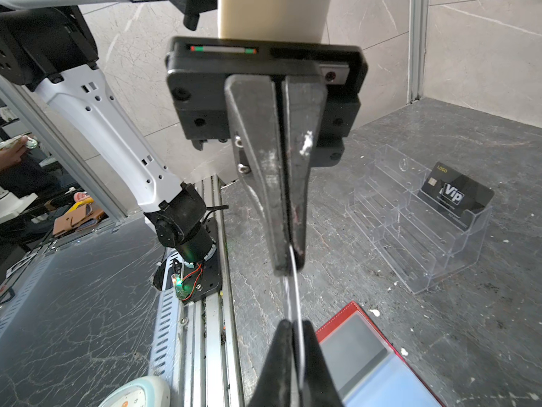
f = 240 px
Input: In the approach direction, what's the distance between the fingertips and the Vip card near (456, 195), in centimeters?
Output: 21.6 cm
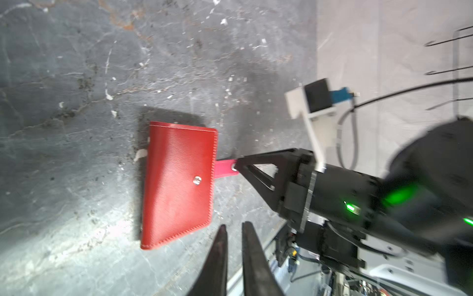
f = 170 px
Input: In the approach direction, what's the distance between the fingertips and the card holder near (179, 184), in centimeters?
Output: 6.5 cm
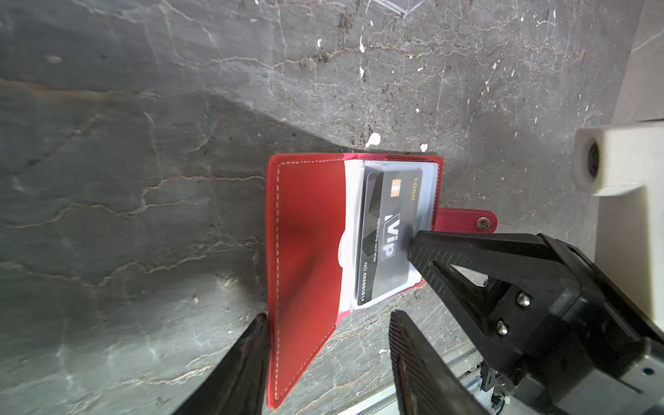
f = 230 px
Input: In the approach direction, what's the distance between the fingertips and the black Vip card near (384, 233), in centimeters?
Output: 6.7 cm
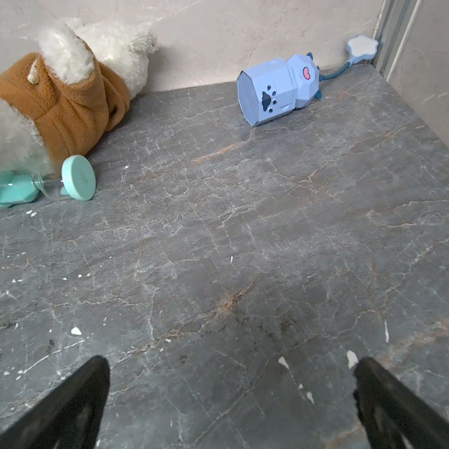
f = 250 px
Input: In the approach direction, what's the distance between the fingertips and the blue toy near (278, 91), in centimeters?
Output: 26.3 cm
